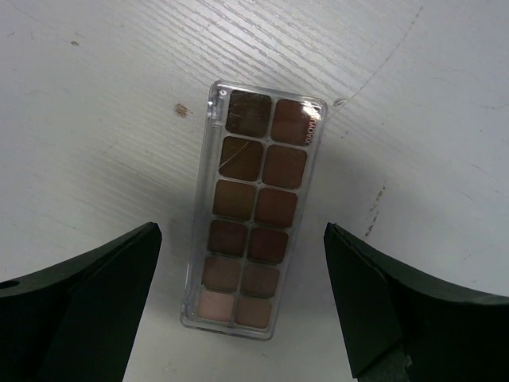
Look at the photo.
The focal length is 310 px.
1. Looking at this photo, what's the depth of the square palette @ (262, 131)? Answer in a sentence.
The depth of the square palette @ (262, 131) is 14.6 centimetres.
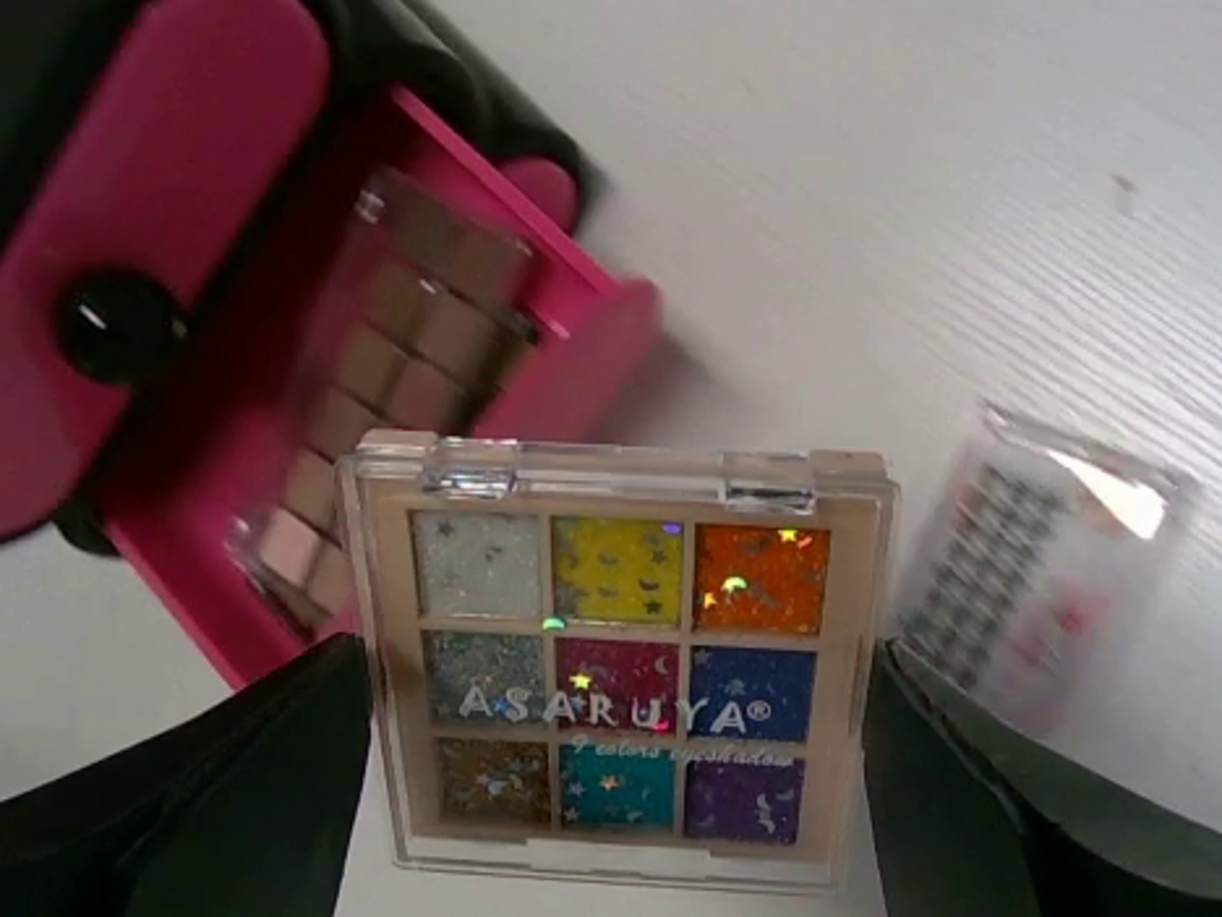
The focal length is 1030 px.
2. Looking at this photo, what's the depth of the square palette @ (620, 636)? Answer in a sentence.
The depth of the square palette @ (620, 636) is 13.5 centimetres.
